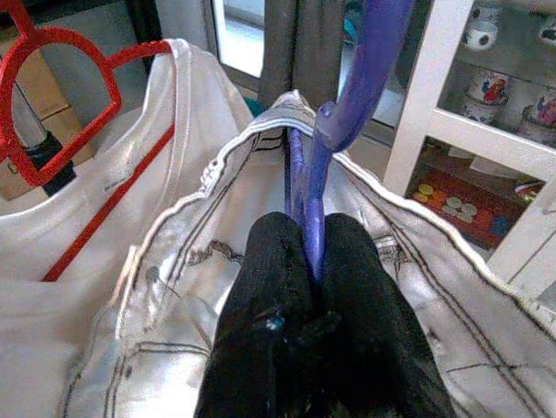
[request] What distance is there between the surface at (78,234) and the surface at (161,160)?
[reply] 8.8 centimeters.
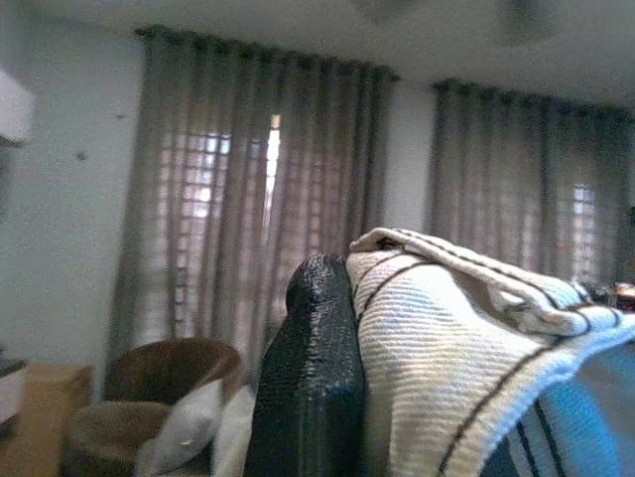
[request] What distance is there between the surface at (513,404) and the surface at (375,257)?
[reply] 3.9 centimeters.
